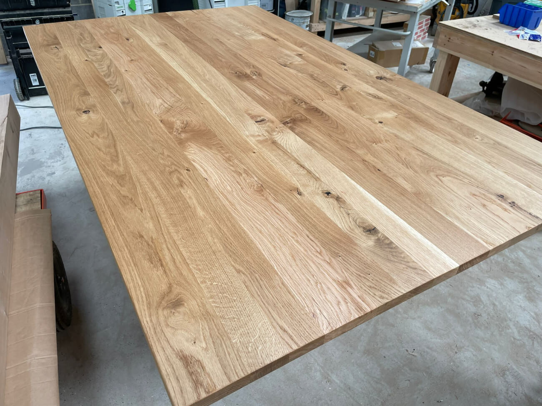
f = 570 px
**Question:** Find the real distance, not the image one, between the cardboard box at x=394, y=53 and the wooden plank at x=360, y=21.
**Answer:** 2.3 ft

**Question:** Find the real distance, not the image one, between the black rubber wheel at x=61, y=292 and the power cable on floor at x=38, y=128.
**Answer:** 4.0 ft

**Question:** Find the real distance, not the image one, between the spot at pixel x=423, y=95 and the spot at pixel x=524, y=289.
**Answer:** 3.0 ft

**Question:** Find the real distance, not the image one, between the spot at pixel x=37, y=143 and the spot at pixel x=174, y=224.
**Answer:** 5.5 ft

